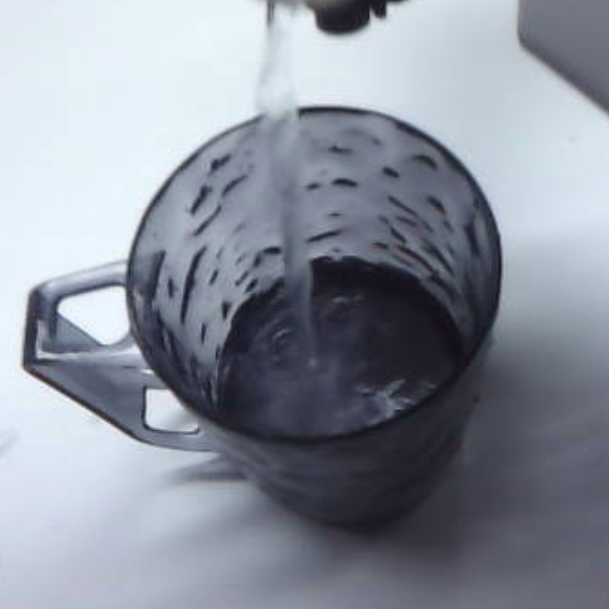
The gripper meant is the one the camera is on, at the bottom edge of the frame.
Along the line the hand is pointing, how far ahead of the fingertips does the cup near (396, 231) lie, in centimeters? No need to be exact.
Roughly 13 cm.
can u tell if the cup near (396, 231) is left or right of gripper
It's right for the cup near (396, 231).
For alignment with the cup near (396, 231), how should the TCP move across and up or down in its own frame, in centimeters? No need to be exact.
You'd move 1 cm right and 2 cm down.
